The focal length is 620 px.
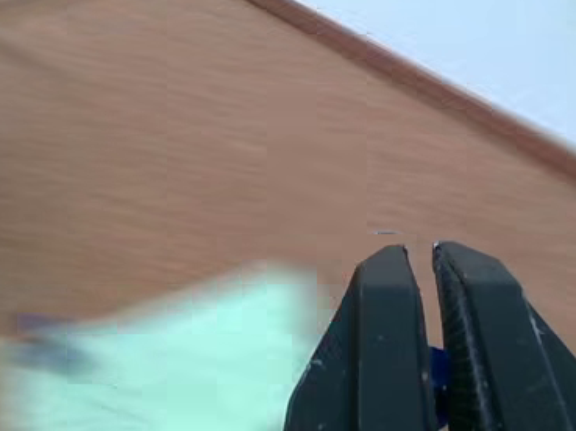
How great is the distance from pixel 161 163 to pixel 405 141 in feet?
0.30

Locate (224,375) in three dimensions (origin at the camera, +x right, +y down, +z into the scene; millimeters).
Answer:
(-16, 41, 161)

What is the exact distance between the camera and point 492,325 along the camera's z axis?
2.76 inches

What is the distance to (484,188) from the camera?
222 mm

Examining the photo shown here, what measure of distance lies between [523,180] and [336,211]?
0.08 m

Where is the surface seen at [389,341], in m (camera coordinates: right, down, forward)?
(0.012, 0.014, 0.069)

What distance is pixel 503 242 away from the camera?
0.20m

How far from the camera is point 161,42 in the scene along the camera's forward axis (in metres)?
0.28

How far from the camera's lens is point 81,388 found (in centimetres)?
15.8

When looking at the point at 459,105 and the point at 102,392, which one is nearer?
the point at 102,392

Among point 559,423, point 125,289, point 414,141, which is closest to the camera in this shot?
point 559,423

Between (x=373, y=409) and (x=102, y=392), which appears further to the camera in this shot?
(x=102, y=392)

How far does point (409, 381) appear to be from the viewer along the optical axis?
6.3 cm

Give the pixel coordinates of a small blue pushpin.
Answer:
[440, 370]

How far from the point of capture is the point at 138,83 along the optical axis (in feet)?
0.84

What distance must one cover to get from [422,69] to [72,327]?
0.607 ft

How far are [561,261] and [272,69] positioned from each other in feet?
0.48

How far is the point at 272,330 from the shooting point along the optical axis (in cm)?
17.2
